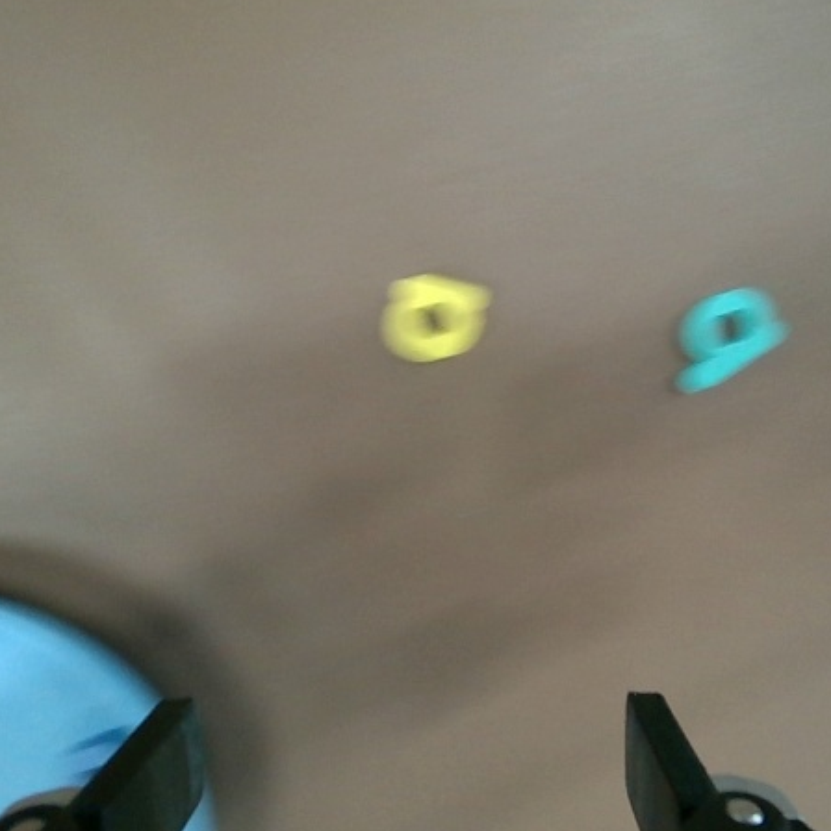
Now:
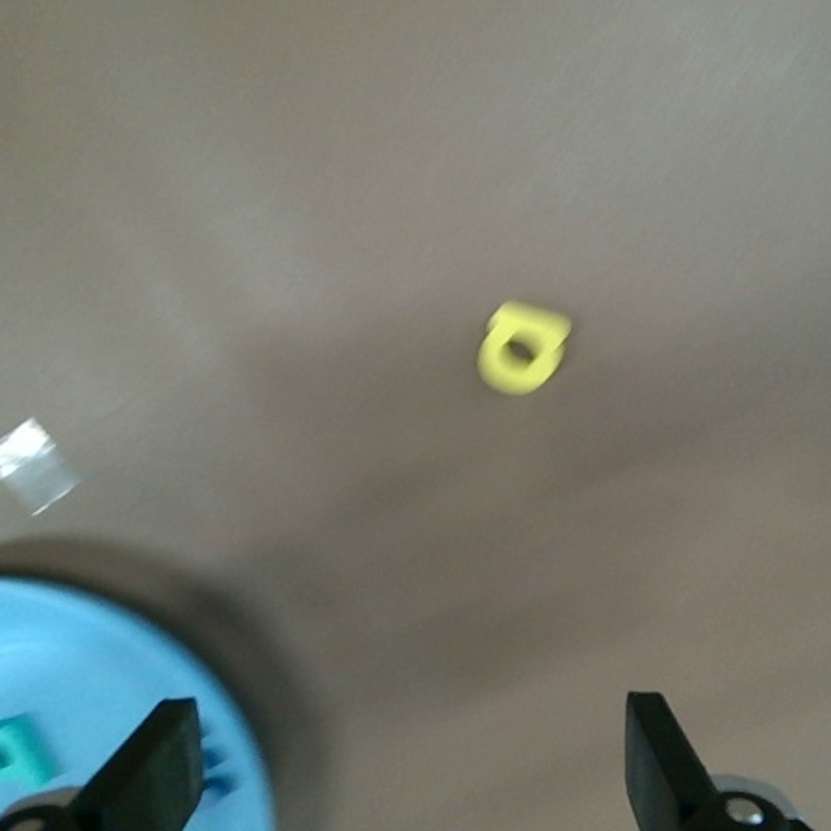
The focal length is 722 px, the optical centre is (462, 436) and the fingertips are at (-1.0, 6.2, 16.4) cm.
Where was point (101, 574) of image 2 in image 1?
[19, 583]
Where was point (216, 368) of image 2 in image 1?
[127, 374]
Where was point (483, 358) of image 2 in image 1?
[387, 326]
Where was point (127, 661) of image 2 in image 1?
[55, 677]
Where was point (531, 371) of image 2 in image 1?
[447, 341]
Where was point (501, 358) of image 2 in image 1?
[411, 328]
